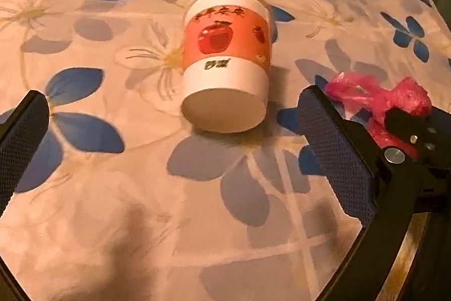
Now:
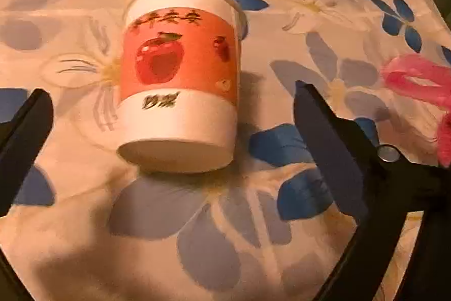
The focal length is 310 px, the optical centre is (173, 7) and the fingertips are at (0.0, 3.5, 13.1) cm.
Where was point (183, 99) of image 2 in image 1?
[233, 63]
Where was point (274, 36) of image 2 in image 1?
[298, 41]
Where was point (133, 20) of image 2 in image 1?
[194, 14]
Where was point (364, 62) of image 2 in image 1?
[375, 65]
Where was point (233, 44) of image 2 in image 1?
[267, 35]
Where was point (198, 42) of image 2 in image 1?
[243, 28]
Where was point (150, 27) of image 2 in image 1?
[208, 18]
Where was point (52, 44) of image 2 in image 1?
[121, 37]
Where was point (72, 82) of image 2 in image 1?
[139, 65]
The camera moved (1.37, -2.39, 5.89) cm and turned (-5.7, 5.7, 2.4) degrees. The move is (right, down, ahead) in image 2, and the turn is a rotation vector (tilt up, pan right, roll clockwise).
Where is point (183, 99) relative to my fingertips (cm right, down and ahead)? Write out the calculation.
Same point in image 1: (233, 63)
Lens distortion: small
Without the rotation = (233, 63) rotated by (5.7, -5.7, -2.4) degrees = (203, 29)
Parallax in y = 29 - 99 = -70 px
Pixels from centre = 29 - 7 = 22 px
Depth = (focal length · move down - pixels from centre · move ahead) / parallax = (310 · (-2.39) - 22 · 5.89) / (-70) = (-740.9 - 129.58) / (-70) = -870.48 / (-70) = 12.4 cm
Right of the camera = (x - centre x) · depth / focal length = (183 - 173) · 12.4 / 310 = 0.4 cm
Down from the camera = (y - centre y) · depth / focal length = (99 - 7) · 12.4 / 310 = 3.7 cm
Offset = (right, down, depth) - fingertips = (0.4, 3.7, 12.4) - (0.0, 3.5, 13.1) = (0.4, 0.2, -0.7) cm
Between the fingers? yes
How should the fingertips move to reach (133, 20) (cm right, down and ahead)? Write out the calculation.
Same point in image 1: (194, 14)
Lens distortion: small
Without the rotation = (194, 14) rotated by (5.7, -5.7, -2.4) degrees = (163, -17)
Parallax in y = -17 - 20 = -37 px
Pixels from centre = -17 - 7 = -24 px
Depth = (focal length · move down - pixels from centre · move ahead) / parallax = (310 · (-2.39) - (-24) · 5.89) / (-37) = (-740.9 - (-141.36)) / (-37) = -599.54 / (-37) = 16.2 cm
Right of the camera = (x - centre x) · depth / focal length = (133 - 173) · 16.2 / 310 = -2.1 cm
Down from the camera = (y - centre y) · depth / focal length = (20 - 7) · 16.2 / 310 = 0.7 cm
Offset = (right, down, depth) - fingertips = (-2.1, 0.7, 16.2) - (0.0, 3.5, 13.1) = (-2.1, -2.8, 3.1) cm
Between the fingers? no
